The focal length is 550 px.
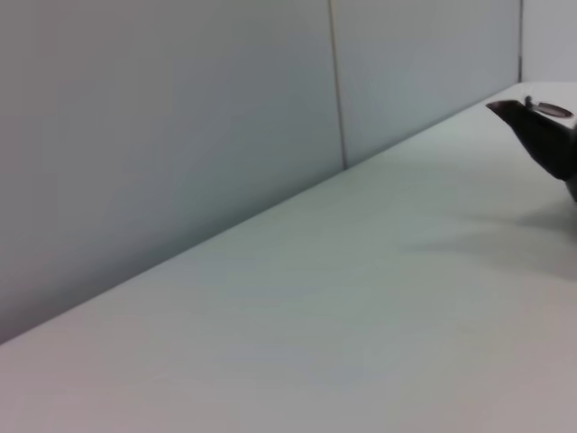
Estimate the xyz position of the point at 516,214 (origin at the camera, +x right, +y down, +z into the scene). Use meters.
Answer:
(0.175, -0.003, 0.415)

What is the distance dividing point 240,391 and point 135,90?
0.783ft

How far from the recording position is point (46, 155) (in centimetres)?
37.2

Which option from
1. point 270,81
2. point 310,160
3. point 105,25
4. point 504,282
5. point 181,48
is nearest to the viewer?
point 504,282

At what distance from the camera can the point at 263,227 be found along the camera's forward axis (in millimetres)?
467

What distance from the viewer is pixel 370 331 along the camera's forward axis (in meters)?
0.307

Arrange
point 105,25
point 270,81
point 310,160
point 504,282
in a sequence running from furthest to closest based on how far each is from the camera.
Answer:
point 310,160 > point 270,81 > point 105,25 > point 504,282

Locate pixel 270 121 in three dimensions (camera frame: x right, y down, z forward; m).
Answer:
(-0.011, -0.089, 0.499)

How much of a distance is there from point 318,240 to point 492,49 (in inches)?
18.63

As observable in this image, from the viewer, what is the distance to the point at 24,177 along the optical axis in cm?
36.6

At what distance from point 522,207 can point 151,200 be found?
11.30 inches

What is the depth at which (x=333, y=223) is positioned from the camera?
1.484 feet

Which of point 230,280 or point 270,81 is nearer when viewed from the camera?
point 230,280

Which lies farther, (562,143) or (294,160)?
(294,160)

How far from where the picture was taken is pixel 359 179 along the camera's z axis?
0.540 metres

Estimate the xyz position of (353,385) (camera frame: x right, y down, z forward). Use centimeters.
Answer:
(3.5, 8.1, 26.8)

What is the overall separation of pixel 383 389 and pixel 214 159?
0.264 m

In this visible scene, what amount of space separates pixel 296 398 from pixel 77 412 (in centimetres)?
11.3

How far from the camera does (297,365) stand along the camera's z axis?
0.289 meters

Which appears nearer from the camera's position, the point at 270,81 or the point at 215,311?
the point at 215,311

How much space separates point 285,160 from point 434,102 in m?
0.252

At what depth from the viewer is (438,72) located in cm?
66.6

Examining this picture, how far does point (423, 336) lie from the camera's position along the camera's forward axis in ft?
0.971
